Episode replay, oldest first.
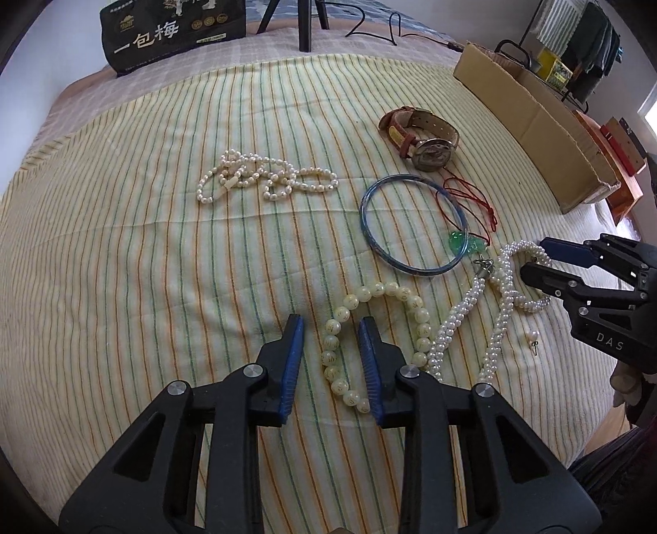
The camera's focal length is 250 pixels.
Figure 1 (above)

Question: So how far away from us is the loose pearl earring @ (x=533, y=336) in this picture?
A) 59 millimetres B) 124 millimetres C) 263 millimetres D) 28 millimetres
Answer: B

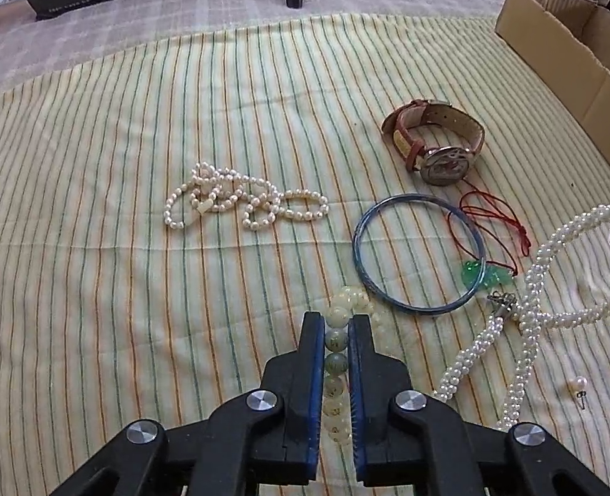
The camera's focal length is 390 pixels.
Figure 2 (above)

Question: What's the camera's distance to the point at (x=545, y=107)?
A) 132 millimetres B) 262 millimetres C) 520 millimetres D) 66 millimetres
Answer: B

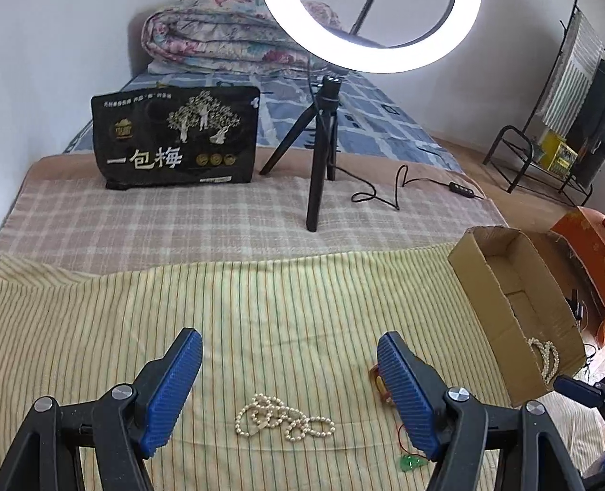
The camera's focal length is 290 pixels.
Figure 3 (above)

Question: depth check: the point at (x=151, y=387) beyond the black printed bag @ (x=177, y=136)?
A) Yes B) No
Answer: B

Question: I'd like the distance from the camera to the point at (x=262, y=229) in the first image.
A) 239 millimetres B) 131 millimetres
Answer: B

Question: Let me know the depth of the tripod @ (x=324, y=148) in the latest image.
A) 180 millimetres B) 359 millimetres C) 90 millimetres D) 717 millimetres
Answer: B

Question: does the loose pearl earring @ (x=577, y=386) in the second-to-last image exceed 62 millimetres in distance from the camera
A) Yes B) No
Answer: A

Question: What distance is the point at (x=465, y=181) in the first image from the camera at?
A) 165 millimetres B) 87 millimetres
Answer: A

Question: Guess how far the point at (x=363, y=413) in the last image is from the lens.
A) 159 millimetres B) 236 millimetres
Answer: B

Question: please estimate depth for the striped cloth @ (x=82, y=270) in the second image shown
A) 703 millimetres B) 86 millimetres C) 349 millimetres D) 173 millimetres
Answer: D

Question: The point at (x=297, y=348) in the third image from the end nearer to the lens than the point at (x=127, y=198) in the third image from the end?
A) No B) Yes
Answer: B

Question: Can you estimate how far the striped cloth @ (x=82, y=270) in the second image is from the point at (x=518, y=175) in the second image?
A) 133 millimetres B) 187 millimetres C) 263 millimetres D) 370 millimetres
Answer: C

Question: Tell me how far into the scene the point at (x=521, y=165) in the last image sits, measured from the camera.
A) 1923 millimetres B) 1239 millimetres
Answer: A

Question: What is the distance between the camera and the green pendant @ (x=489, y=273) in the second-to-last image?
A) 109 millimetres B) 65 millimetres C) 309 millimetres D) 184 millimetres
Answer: D

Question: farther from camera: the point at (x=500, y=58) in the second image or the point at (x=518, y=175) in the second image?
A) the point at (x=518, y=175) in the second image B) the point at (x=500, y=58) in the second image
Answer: B

